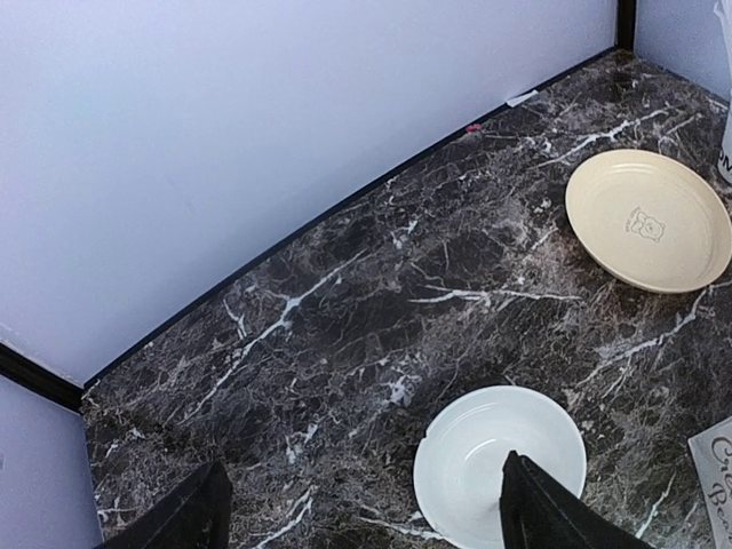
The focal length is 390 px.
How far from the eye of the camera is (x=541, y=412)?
9.47 inches

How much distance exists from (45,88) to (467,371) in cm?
47.6

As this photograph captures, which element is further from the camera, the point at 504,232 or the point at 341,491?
the point at 504,232

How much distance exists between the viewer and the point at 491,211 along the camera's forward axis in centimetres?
42.3

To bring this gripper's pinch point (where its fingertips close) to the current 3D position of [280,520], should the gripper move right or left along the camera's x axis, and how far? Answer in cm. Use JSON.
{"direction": "left", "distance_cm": 7.0}

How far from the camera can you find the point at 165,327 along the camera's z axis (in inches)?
19.42

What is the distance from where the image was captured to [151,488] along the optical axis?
1.148 feet

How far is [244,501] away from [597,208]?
468mm

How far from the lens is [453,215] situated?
0.435 metres

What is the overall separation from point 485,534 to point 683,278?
0.300m

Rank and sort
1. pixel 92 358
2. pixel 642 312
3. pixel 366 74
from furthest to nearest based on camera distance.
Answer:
pixel 92 358
pixel 366 74
pixel 642 312

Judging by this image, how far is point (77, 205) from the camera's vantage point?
348 millimetres

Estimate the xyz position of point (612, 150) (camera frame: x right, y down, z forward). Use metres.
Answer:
(0.332, -0.163, 0.417)

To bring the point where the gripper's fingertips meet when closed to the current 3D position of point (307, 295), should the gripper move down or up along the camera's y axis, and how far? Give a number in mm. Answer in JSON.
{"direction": "up", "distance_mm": 32}

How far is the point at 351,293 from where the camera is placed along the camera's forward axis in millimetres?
418

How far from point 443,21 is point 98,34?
0.393 meters

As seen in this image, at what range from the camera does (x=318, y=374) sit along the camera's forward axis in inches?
14.78

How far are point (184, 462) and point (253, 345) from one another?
152mm

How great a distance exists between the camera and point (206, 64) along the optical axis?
333 mm

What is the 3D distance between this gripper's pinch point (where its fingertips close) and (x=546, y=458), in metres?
0.212

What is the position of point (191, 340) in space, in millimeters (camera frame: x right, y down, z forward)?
(-203, 79, 452)

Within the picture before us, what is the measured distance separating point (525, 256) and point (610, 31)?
59.2cm

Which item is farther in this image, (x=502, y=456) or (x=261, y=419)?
(x=261, y=419)

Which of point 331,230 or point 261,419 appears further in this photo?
point 331,230

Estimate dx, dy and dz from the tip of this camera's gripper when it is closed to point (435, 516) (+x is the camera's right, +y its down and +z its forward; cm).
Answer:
(4.9, 10.4, 12.9)

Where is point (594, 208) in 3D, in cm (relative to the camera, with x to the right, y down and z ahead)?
(25.7, -7.2, 36.7)

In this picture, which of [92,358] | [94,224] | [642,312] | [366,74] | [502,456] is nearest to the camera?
[502,456]
